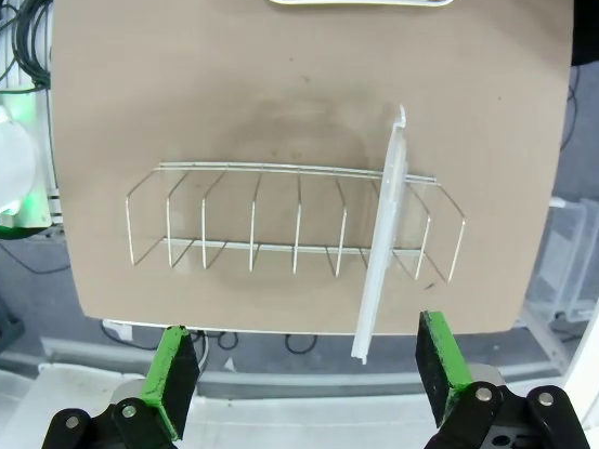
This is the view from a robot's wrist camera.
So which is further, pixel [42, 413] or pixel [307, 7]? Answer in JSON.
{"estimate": "pixel [42, 413]"}
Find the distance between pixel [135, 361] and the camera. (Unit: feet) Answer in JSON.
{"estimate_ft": 5.5}
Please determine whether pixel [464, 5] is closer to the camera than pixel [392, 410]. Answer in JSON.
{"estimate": true}
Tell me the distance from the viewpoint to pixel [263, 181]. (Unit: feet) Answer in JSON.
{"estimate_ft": 1.4}
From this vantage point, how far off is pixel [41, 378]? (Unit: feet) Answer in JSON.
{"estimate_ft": 5.4}
